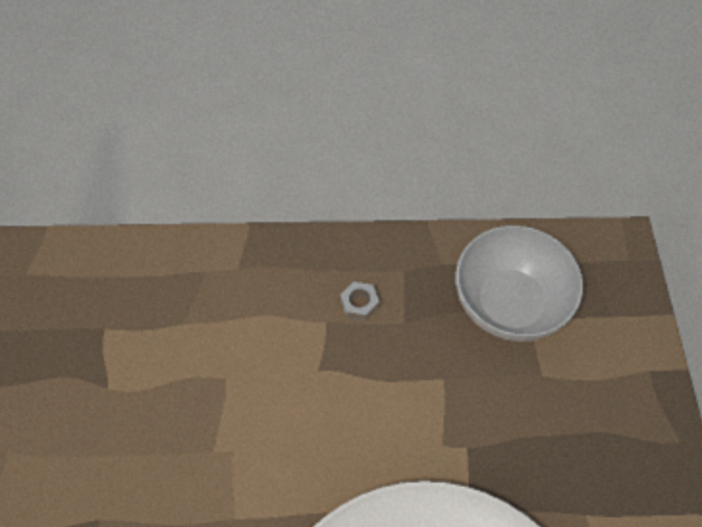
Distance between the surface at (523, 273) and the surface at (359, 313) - 16.9 cm
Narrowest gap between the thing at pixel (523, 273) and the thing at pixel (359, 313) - 7.4 cm
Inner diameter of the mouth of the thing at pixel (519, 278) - 11.1 cm
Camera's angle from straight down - 30°
